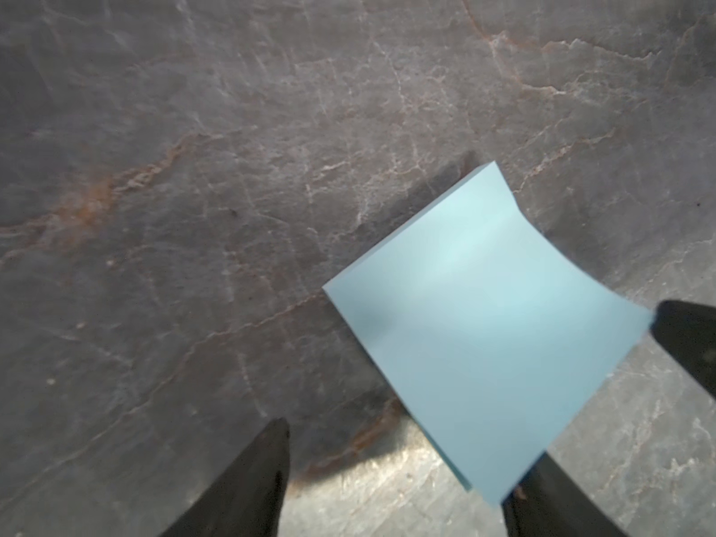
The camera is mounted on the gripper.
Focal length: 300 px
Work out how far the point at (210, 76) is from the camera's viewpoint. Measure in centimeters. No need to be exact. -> 10 cm
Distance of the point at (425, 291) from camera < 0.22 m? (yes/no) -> yes
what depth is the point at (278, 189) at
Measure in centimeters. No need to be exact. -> 11 cm
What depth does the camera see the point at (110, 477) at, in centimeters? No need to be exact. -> 10 cm
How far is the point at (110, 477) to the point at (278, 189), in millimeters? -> 95 mm
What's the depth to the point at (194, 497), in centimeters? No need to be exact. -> 10 cm
